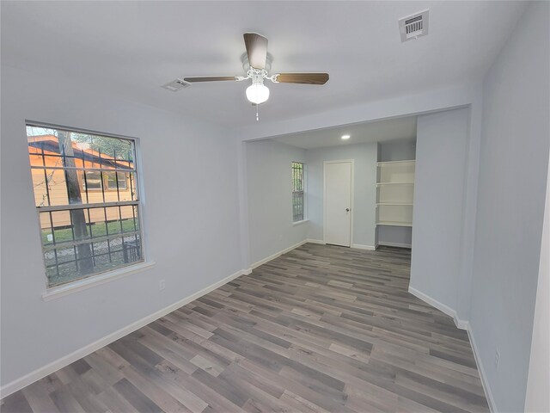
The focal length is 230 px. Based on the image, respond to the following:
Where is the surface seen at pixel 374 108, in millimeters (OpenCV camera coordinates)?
(1191, -1171, 2740)

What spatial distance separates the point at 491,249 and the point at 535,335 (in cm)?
88

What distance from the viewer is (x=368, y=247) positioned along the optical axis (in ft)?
18.2

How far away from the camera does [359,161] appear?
18.0ft

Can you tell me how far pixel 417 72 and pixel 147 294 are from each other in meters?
3.64

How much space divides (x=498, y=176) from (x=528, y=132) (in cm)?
55

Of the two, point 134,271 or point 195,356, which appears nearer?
point 195,356

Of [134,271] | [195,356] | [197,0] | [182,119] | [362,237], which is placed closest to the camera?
[197,0]

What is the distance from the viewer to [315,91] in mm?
2377

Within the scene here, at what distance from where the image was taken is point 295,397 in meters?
1.72

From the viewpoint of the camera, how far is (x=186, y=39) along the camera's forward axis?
1508mm

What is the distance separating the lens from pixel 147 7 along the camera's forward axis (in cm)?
123

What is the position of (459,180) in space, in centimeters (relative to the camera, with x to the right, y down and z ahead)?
(211, -30, 261)

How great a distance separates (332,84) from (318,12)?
100 centimetres

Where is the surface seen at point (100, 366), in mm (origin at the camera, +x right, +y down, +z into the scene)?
(-1589, 1448, 2074)

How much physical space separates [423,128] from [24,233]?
427 centimetres

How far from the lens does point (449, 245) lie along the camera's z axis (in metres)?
2.74

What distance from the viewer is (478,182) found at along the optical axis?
2254 mm

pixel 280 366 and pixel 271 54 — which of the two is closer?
pixel 271 54

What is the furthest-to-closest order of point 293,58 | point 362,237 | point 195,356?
point 362,237
point 195,356
point 293,58

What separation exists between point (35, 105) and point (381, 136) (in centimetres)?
503

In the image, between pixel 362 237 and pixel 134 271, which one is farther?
pixel 362 237

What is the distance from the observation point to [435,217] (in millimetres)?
2879
